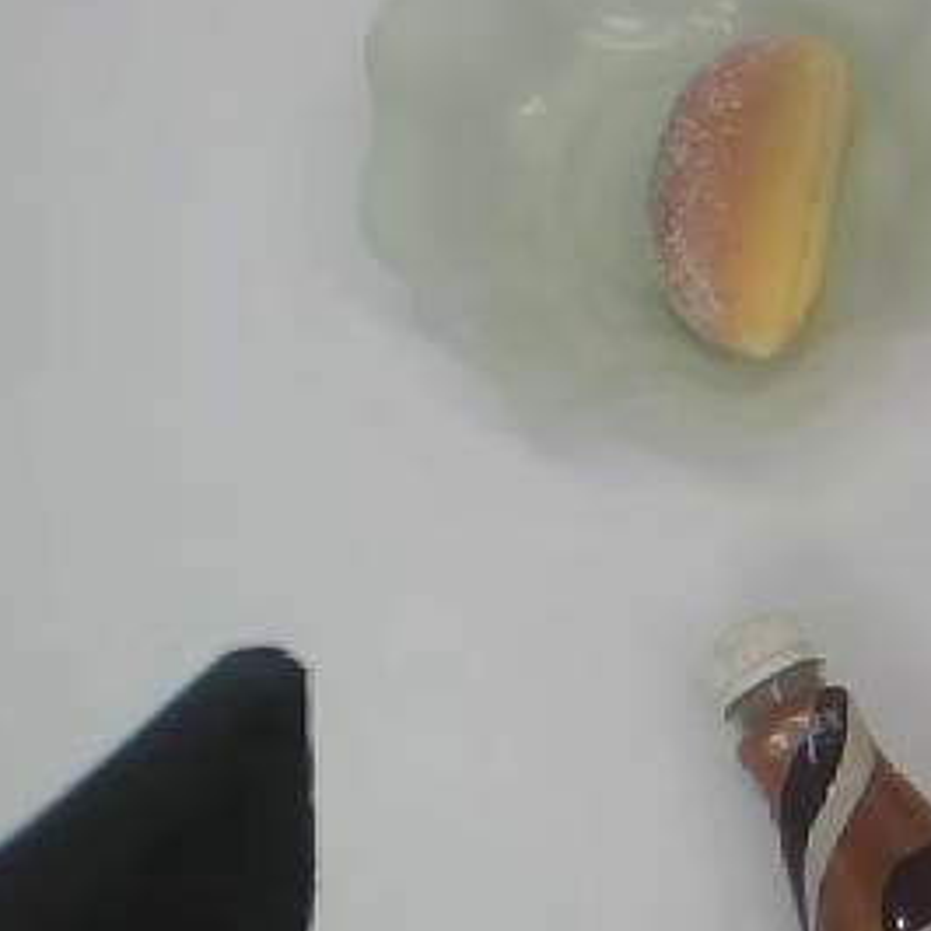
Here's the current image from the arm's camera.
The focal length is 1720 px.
Of the pale green plate at pixel (533, 54) and the bread, the smaller one in real life is the bread.
the on-screen vertical direction for getting the bread to the white cap at pixel (761, 649) is down
the on-screen vertical direction for getting the pale green plate at pixel (533, 54) to the white cap at pixel (761, 649) is down
Carrying the pale green plate at pixel (533, 54) to the bread means a horizontal move to the right in the frame.
from the camera's view, the pale green plate at pixel (533, 54) is, relative to the white cap at pixel (761, 649), on the left.
